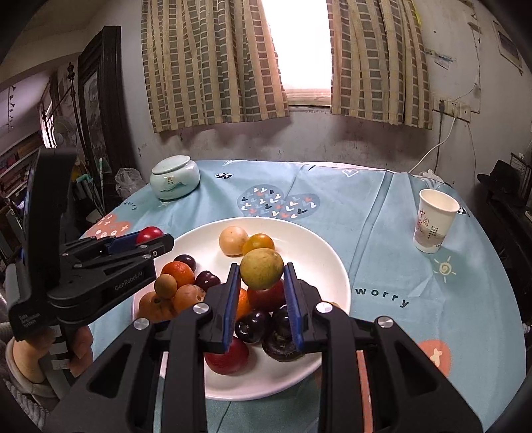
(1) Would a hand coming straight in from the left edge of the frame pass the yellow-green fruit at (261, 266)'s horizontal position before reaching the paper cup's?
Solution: Yes.
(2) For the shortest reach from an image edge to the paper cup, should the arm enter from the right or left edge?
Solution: Right.
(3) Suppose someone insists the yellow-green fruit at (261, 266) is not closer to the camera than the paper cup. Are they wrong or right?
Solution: Wrong.
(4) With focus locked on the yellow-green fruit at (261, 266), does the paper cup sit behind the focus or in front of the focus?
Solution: Behind the focus.
